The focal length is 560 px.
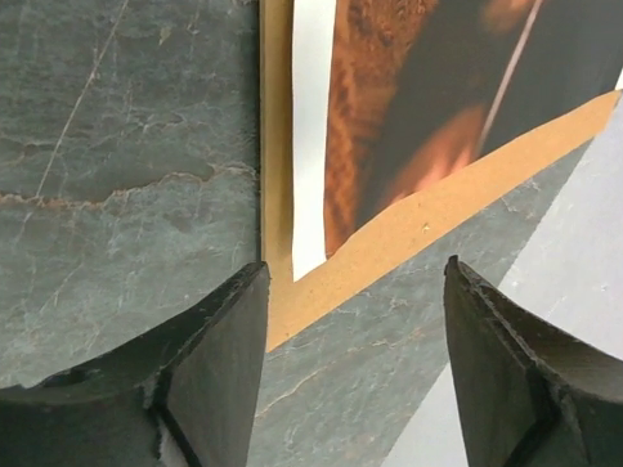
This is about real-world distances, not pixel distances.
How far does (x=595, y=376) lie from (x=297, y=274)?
14.5 centimetres

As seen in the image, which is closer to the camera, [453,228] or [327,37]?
[327,37]

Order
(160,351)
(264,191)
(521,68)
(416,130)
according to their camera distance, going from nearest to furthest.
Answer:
(160,351) → (264,191) → (416,130) → (521,68)

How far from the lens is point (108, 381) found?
2.93 inches

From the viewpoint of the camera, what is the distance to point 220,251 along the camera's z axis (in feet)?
0.59

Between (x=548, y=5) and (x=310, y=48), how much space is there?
142mm

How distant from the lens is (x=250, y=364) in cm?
12.0

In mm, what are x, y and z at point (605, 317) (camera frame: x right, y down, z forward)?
(225, 64, 408)

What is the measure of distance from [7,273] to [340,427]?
25.2cm

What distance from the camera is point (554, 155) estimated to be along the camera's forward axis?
1.115ft

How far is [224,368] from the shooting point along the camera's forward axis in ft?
0.32

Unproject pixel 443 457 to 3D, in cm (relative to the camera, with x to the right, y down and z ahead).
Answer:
(11.0, 18.6, 46.0)

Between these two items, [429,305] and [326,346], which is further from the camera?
[429,305]

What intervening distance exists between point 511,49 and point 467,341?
6.73 inches

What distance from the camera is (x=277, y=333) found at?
225 mm

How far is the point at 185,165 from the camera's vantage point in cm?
15.3

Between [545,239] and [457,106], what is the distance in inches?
9.93

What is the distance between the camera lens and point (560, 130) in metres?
0.33

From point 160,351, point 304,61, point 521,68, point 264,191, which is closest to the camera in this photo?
point 160,351

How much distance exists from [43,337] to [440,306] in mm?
254

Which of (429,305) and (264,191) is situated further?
(429,305)

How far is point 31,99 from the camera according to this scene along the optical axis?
0.12m

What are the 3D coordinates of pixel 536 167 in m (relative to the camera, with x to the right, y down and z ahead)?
(0.139, -0.040, 0.330)
